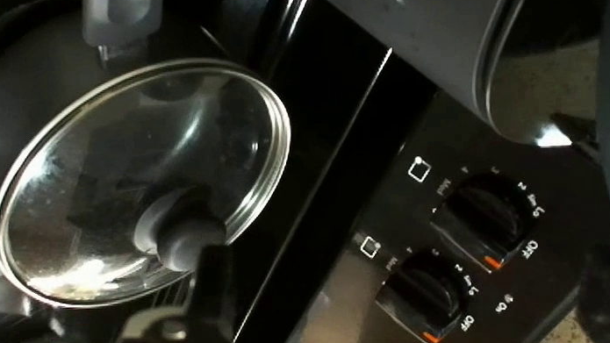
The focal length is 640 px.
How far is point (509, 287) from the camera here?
399 millimetres

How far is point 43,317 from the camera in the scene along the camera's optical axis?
60.3 cm

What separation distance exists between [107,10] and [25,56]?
8.8cm

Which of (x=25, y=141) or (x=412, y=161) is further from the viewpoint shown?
(x=412, y=161)

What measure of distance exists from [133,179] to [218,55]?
10.7 cm

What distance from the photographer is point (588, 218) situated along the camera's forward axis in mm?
373

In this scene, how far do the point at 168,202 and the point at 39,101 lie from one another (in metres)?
0.087

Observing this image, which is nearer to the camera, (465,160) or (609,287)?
(609,287)

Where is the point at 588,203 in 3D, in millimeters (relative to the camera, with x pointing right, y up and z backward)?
(162, -18, -372)

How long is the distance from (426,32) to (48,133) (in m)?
0.186

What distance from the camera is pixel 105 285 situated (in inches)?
16.89

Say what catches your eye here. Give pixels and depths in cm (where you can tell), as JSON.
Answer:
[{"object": "dark grey saucepan", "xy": [24, 92], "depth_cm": 34.8}, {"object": "glass lid", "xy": [138, 161]}]

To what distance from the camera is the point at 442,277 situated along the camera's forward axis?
1.371 feet

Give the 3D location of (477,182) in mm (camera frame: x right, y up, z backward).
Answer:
(104, -7, -392)

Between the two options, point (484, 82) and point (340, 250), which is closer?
point (484, 82)

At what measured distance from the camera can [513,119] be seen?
10.81 inches

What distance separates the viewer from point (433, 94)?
0.408 meters

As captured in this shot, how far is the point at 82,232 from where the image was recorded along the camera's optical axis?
16.45 inches
